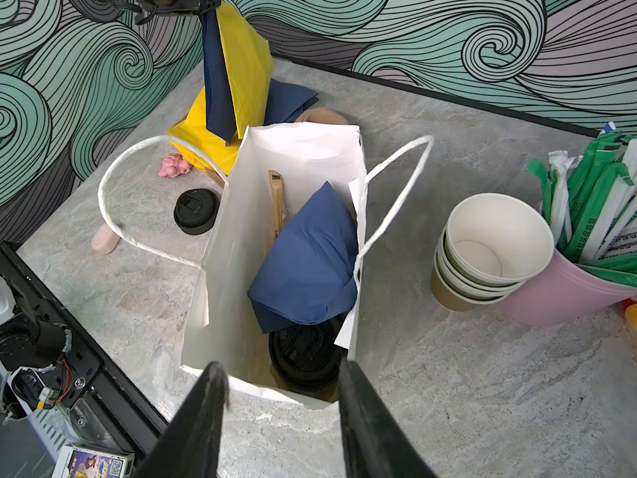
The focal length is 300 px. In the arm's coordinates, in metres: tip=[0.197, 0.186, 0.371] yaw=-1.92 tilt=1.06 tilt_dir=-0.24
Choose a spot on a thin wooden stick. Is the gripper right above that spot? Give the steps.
Thin wooden stick: pixel (276, 201)
Spot straight below the gripper: (329, 406)
Offset right in the image ≈ -0.038 m
Offset up in the image ≈ 0.200 m
Image right, in the arm's axes = (cos(yaw), sin(yaw)) = (cos(-1.92), sin(-1.92)) = (-0.342, -0.940)
Image up, in the arm's axes = (-sin(yaw), cos(yaw)) = (0.940, -0.342)
Move = offset right × image right + offset up × image up = -0.038 × (-0.342, -0.940) + 0.200 × (0.940, -0.342) = (0.201, -0.033) m
New position = tip + move = (0.197, 0.186) + (0.201, -0.033) = (0.398, 0.153) m
Distance to move = √(0.201² + (-0.033)²) = 0.204 m
Lined up (within 0.02 m)? 0.204 ≥ 0.02, so no
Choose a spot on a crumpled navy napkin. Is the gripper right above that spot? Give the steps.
Crumpled navy napkin: pixel (306, 258)
Spot straight below the gripper: (329, 406)
Offset right in the image ≈ -0.001 m
Offset up in the image ≈ 0.106 m
Image right, in the arm's axes = (cos(yaw), sin(yaw)) = (cos(-1.92), sin(-1.92)) = (-0.342, -0.940)
Image up, in the arm's axes = (-sin(yaw), cos(yaw)) = (0.940, -0.342)
Move = offset right × image right + offset up × image up = -0.001 × (-0.342, -0.940) + 0.106 × (0.940, -0.342) = (0.100, -0.035) m
New position = tip + move = (0.197, 0.186) + (0.100, -0.035) = (0.297, 0.151) m
Distance to move = √(0.100² + (-0.035)²) = 0.106 m
Lined up (within 0.02 m)? 0.106 ≥ 0.02, so no
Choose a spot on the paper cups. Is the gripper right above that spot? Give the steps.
Paper cups: pixel (498, 248)
Spot straight below the gripper: (329, 406)
Offset right in the image ≈ 0.214 m
Offset up in the image ≈ 0.141 m
Image right, in the arm's axes = (cos(yaw), sin(yaw)) = (cos(-1.92), sin(-1.92)) = (-0.342, -0.940)
Image up, in the arm's axes = (-sin(yaw), cos(yaw)) = (0.940, -0.342)
Move = offset right × image right + offset up × image up = 0.214 × (-0.342, -0.940) + 0.141 × (0.940, -0.342) = (0.059, -0.249) m
New position = tip + move = (0.197, 0.186) + (0.059, -0.249) = (0.256, -0.063) m
Distance to move = √(0.059² + (-0.249)²) = 0.256 m
Lined up (within 0.02 m)? 0.256 ≥ 0.02, so no
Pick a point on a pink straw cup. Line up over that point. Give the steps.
Pink straw cup: pixel (563, 294)
Spot straight below the gripper: (329, 406)
Offset right in the image ≈ 0.254 m
Offset up in the image ≈ 0.085 m
Image right, in the arm's axes = (cos(yaw), sin(yaw)) = (cos(-1.92), sin(-1.92)) = (-0.342, -0.940)
Image up, in the arm's axes = (-sin(yaw), cos(yaw)) = (0.940, -0.342)
Move = offset right × image right + offset up × image up = 0.254 × (-0.342, -0.940) + 0.085 × (0.940, -0.342) = (-0.007, -0.268) m
New position = tip + move = (0.197, 0.186) + (-0.007, -0.268) = (0.190, -0.082) m
Distance to move = √((-0.007)² + (-0.268)²) = 0.268 m
Lined up already (within 0.02 m)? 0.268 ≥ 0.02, so no
